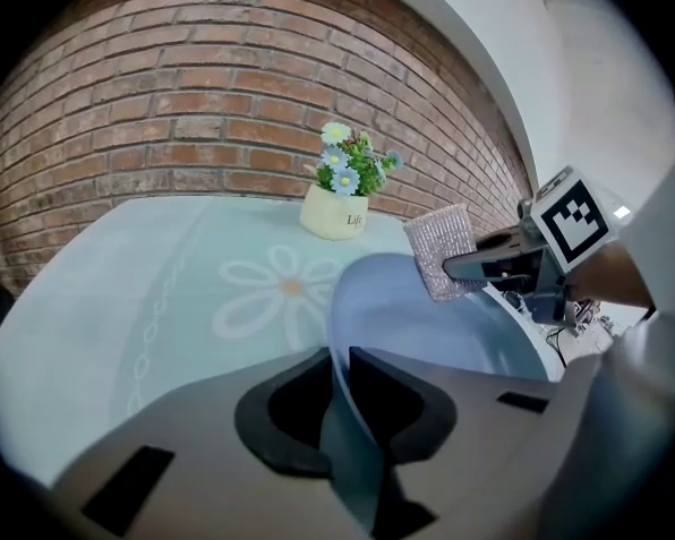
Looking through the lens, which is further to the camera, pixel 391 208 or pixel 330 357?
pixel 391 208

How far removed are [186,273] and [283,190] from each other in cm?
34.0

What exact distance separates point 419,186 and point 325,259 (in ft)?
1.840

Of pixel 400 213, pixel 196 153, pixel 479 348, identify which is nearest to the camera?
pixel 479 348

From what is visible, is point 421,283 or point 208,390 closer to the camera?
point 208,390

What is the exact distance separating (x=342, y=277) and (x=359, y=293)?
0.023 metres

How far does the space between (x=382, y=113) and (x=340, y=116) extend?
129 millimetres

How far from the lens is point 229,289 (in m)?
0.142

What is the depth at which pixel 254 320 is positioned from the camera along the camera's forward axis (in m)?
0.125

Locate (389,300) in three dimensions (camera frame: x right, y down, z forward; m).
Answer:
(0.049, 0.029, 0.159)

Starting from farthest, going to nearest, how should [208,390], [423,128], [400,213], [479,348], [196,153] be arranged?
[400,213], [423,128], [196,153], [479,348], [208,390]

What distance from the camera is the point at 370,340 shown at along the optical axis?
133 millimetres

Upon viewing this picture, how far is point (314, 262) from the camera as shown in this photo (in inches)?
8.50

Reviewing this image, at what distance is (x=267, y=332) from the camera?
12.1 cm

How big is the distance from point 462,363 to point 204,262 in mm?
286

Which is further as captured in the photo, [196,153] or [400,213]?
[400,213]

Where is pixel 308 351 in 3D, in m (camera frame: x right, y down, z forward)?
(-0.021, 0.060, 0.117)

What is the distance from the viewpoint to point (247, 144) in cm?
30.6

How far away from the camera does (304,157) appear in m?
0.377

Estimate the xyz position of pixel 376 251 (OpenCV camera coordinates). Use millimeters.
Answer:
(67, -31, 288)

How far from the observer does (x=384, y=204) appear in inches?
22.02

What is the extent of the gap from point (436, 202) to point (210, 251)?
2.635ft

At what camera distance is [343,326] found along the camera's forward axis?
131 mm
